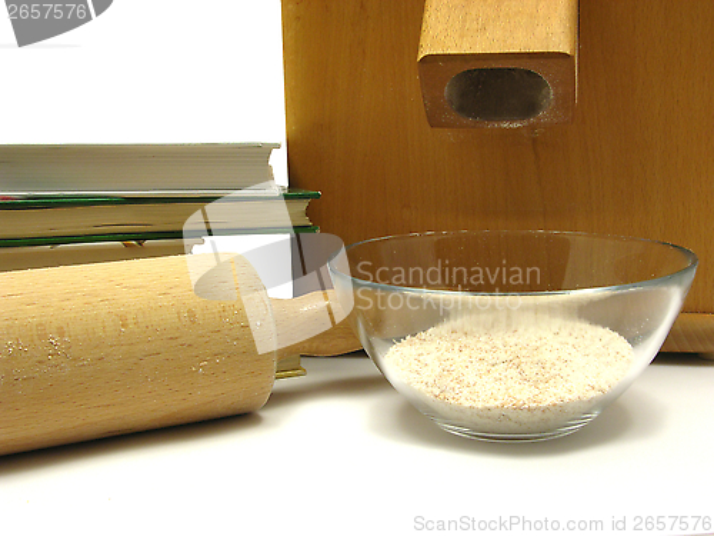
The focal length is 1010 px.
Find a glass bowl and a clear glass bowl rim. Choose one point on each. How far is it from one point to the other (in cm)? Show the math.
Glass bowl: at (511, 322), depth ≈ 45.0 cm
Clear glass bowl rim: at (536, 292), depth ≈ 48.1 cm
Offset across the image ≈ 2.1 cm
Depth offset = 48.1 - 45.0 = 3.1 cm
Straight-line distance = √(offset across the image² + depth offset²) = √(2.1² + 3.1²) = 3.7 cm
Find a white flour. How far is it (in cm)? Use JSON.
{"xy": [509, 373], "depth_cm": 45.6}
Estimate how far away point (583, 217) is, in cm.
59.0
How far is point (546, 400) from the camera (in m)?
0.45
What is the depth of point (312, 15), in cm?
60.0
